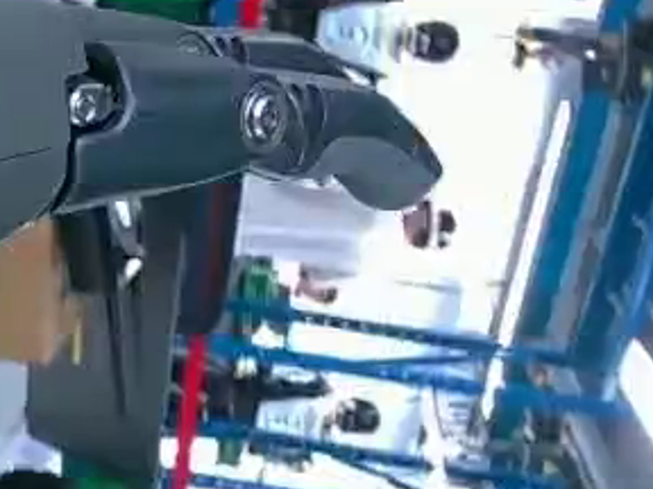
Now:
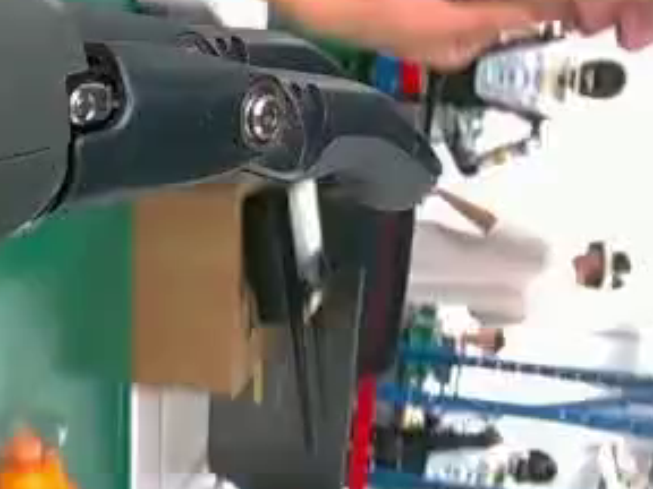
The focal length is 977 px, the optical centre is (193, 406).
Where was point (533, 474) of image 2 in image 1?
[358, 423]
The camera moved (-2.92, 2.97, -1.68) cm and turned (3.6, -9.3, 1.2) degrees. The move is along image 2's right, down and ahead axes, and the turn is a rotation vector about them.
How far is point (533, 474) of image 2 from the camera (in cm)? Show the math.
In image 1: (358, 423)
Lens distortion: small
Without the rotation = (358, 423) rotated by (-3.6, 9.3, -1.2) degrees = (529, 481)
Shift in y = 481 - 474 = 7 px, too small to triangulate
Depth by eye ≈ 405.3 cm
